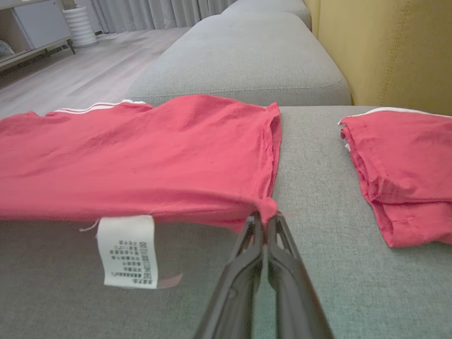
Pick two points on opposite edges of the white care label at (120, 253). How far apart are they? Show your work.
Real span ≈ 2.4 cm
Edges: (100, 255), (154, 251)
Apparent span = √((154 - 100)² + (255 - 251)²) = 54 px
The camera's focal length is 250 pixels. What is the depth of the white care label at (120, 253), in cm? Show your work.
Depth = focal length · real span / apparent span = 250 · 2.4 / 54 = 11.1 cm
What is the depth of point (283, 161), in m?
0.26
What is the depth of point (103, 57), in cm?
218.8
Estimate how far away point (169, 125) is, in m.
0.31
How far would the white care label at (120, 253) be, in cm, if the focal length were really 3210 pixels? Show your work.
Depth = focal length · real span / apparent span = 3210 · 2.4 / 54 = 142.7 cm
